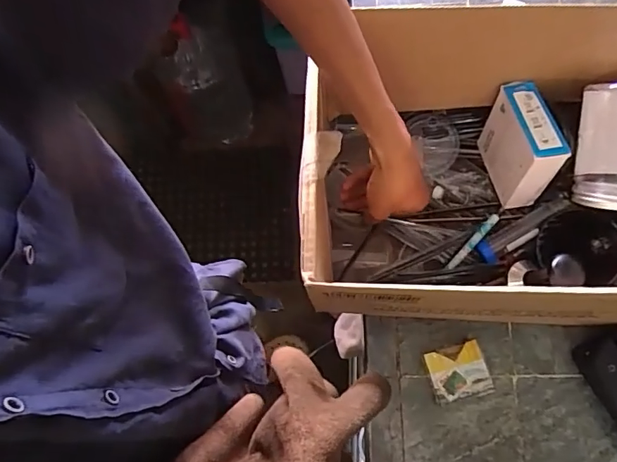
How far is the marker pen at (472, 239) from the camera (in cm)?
59.5
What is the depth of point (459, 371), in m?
0.584
